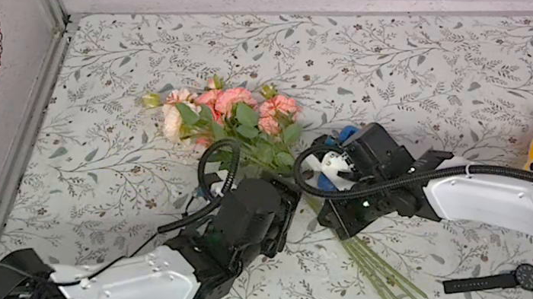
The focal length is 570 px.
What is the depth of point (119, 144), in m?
1.033
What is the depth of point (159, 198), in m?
0.965
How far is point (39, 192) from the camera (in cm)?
97.5
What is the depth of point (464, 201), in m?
0.628
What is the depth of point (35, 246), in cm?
91.5
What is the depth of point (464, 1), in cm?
126.4
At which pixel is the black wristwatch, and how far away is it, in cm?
(531, 277), 87.1 cm
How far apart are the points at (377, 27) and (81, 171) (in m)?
0.653
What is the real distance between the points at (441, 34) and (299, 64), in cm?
31.3
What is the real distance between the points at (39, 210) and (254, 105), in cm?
40.3
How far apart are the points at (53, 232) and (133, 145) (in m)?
0.194
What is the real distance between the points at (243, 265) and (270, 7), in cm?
68.2
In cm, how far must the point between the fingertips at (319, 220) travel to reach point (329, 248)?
4.8
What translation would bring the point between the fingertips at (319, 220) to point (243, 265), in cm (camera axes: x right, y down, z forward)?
-10.0, 0.1, -20.7
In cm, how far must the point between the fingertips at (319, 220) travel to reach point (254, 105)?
25.0
